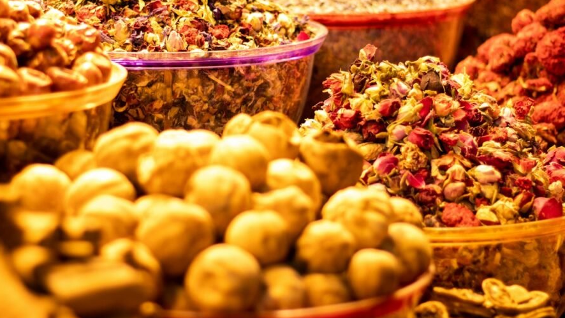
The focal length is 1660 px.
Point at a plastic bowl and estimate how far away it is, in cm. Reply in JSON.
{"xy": [215, 84], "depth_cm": 110.6}
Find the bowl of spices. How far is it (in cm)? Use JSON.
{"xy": [178, 17], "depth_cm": 112.8}
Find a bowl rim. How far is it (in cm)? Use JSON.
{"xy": [294, 315], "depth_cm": 81.0}
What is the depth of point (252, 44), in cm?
113.7
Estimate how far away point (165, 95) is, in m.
1.098
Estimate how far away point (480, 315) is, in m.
0.944
